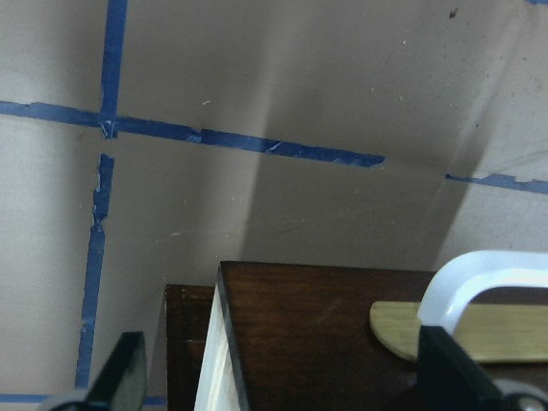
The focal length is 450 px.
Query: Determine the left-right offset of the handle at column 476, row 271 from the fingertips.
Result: right 8.2 cm
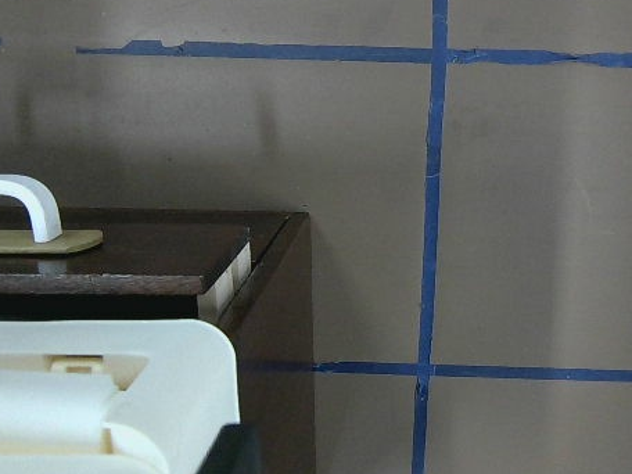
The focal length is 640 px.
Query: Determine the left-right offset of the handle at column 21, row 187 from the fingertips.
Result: left 21.4 cm
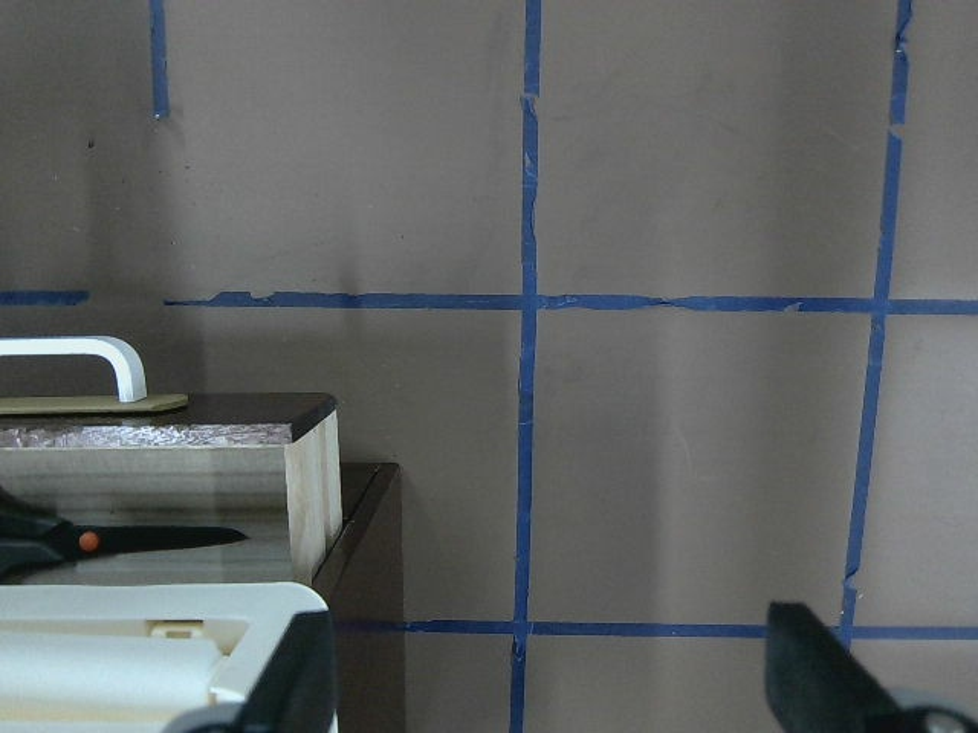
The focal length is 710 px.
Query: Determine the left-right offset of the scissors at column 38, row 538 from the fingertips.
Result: left 23.5 cm
